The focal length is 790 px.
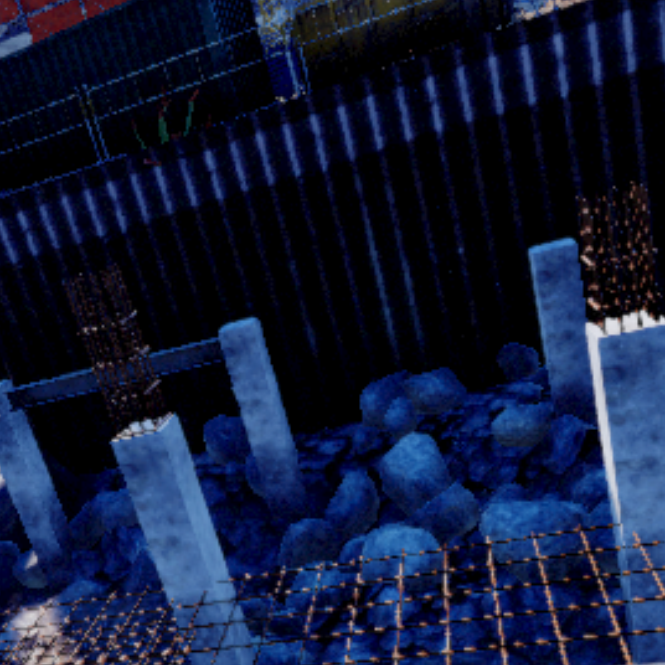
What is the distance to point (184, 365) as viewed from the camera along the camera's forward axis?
13821 mm

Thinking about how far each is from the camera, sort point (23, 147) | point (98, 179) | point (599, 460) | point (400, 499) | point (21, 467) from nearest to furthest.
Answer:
point (599, 460) → point (400, 499) → point (21, 467) → point (98, 179) → point (23, 147)

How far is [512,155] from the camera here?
14.7 metres

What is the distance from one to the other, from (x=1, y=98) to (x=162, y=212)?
15.4 feet

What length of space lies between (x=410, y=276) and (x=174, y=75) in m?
5.95

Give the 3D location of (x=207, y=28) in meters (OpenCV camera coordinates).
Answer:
(-2.43, -5.43, 15.64)

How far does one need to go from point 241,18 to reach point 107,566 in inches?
447

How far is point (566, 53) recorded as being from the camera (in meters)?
14.3

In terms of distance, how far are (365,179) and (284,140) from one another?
5.32ft

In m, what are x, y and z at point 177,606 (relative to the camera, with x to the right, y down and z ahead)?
(-1.77, 3.12, 8.50)

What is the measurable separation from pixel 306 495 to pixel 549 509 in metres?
4.91

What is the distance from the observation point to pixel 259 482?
14280mm

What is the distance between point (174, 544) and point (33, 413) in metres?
9.38

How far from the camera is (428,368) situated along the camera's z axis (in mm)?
15653

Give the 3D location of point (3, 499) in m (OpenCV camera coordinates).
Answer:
(-7.31, 3.70, 16.47)

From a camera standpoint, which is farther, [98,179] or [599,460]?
[98,179]

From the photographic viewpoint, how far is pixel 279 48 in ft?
87.9

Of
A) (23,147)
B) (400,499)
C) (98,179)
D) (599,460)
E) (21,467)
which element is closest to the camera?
(599,460)

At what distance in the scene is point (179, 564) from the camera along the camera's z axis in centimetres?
878

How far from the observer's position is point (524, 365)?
594 inches

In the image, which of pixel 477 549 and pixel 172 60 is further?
pixel 172 60

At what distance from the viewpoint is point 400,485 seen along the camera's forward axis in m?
13.1

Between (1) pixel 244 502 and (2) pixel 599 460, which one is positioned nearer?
(2) pixel 599 460
